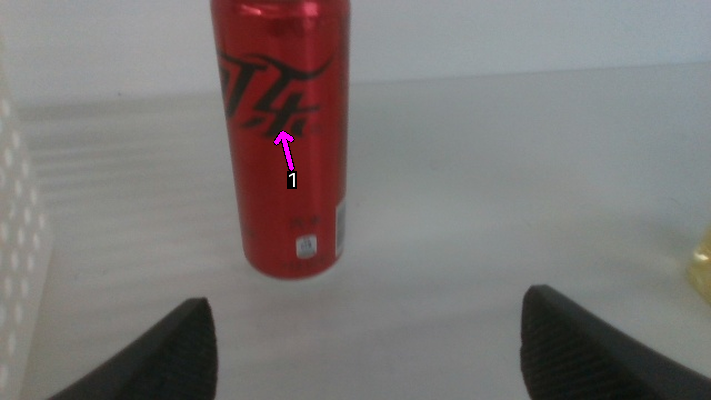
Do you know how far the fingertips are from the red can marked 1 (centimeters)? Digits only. 11.6
